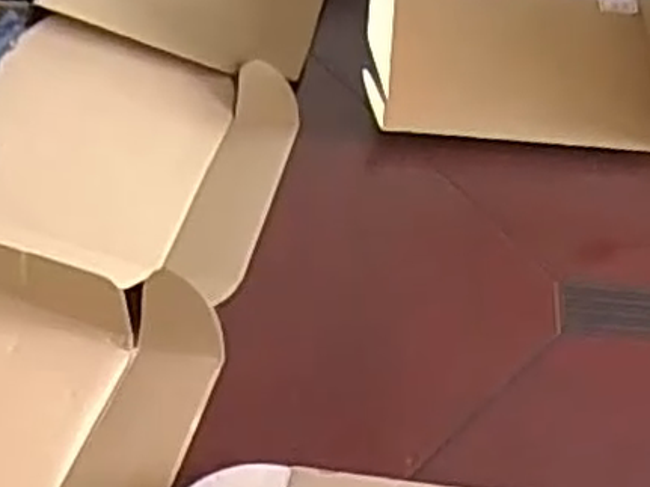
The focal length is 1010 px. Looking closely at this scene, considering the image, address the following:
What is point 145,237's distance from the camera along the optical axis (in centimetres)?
102.6

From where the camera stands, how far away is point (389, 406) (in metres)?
0.839

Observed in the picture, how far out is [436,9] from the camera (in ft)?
4.453

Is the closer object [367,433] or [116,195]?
[367,433]

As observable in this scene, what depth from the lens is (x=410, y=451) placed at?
0.802 m

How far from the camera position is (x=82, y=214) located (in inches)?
40.53

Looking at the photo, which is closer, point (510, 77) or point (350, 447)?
point (350, 447)

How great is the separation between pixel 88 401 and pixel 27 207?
0.250 m

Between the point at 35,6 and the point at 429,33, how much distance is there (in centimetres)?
48.2

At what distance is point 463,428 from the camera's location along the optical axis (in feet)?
2.683

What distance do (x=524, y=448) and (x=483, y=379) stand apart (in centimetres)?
7.0

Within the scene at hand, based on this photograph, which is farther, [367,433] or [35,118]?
[35,118]

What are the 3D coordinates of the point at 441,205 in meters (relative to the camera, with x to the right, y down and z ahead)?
(0.124, -0.040, 1.071)

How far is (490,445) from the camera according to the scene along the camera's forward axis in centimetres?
80.8

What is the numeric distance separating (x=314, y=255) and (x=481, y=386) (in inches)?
9.80

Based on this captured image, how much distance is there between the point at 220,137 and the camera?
1.189 metres

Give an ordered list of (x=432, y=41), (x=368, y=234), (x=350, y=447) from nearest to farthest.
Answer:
(x=350, y=447), (x=368, y=234), (x=432, y=41)

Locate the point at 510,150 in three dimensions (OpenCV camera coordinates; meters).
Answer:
(0.223, -0.113, 1.199)

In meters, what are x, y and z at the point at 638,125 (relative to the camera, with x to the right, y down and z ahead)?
(0.382, -0.145, 1.195)

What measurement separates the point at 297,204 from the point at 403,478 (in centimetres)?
39.1

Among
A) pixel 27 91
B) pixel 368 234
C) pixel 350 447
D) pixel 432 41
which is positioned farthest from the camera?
pixel 432 41

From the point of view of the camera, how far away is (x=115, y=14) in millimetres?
1329

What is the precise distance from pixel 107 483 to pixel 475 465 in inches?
11.13
